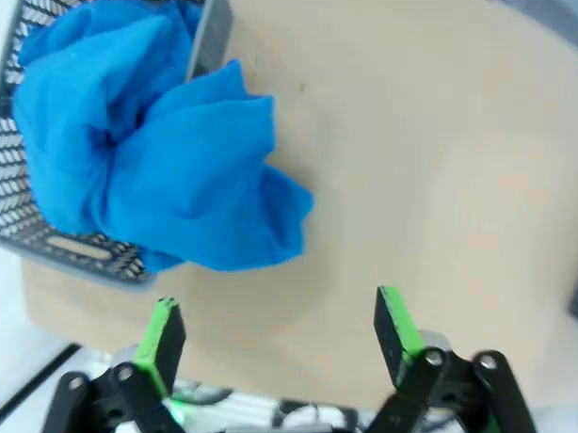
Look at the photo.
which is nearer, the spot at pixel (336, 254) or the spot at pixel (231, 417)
The spot at pixel (336, 254).
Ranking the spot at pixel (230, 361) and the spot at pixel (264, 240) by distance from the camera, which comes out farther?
The spot at pixel (230, 361).
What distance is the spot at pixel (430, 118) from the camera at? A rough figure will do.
35 cm.
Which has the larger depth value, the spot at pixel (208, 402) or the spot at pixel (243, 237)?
The spot at pixel (208, 402).
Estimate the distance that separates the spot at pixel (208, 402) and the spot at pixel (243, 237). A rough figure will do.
49 cm.
